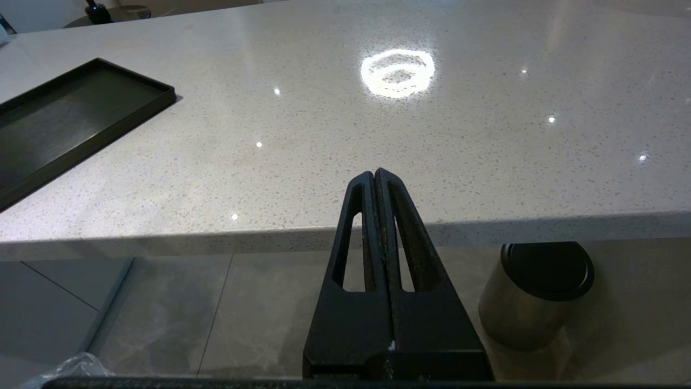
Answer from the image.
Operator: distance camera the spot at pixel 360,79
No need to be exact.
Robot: Depth: 47 cm.
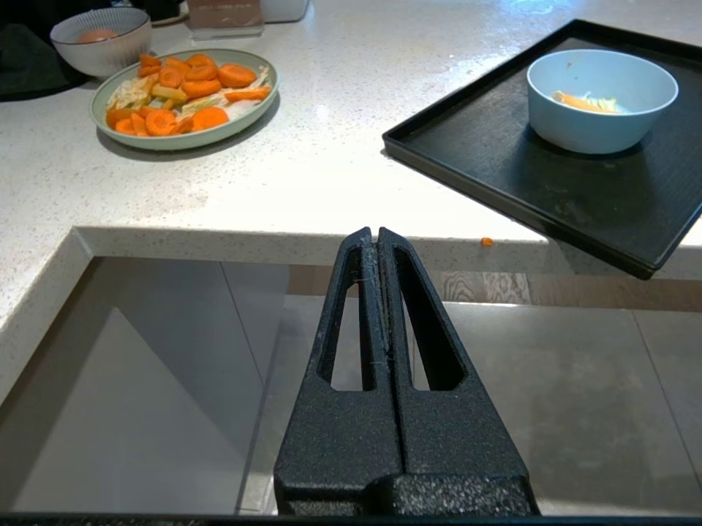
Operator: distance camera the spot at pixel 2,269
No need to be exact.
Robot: Depth: 36 cm.
